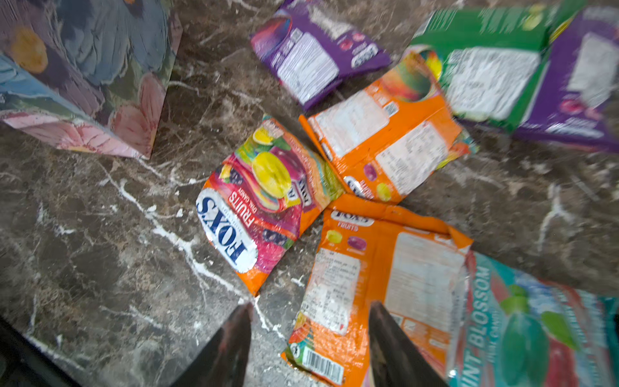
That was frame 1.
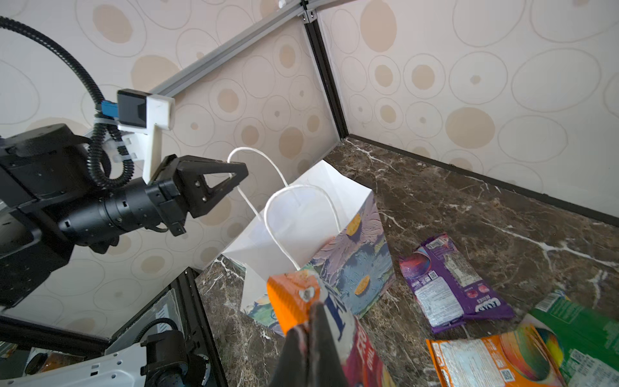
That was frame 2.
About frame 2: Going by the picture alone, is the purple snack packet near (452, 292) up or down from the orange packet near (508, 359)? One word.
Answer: up
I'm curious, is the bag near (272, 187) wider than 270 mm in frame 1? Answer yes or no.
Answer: no
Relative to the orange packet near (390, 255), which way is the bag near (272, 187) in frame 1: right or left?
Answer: left
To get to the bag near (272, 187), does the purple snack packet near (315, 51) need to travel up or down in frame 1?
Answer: down
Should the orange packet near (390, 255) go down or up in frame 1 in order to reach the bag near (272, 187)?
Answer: up
